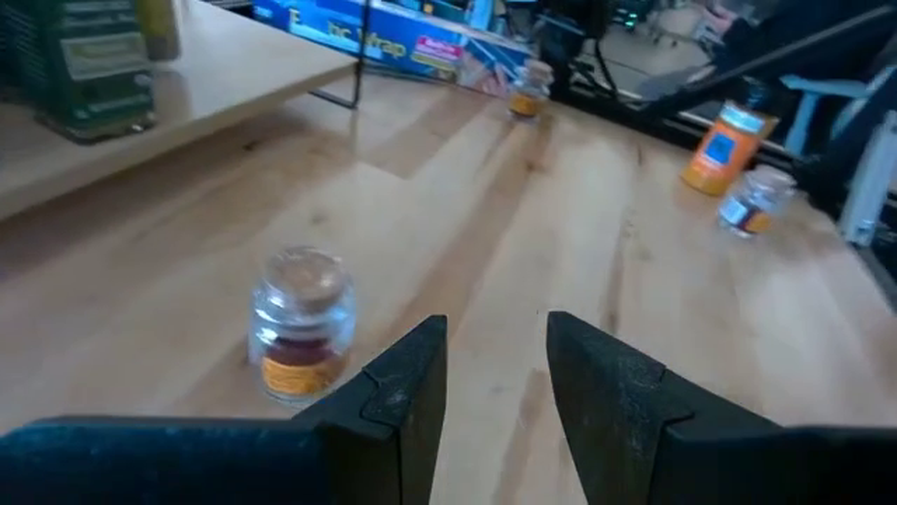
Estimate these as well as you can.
Question: Which image direction, left or right, takes a centred tool away from the wooden board at (247, 65)?
Answer: Right.

Question: Does the right half of the photo contain less or more of the jar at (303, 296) than the left half?
Answer: Less.

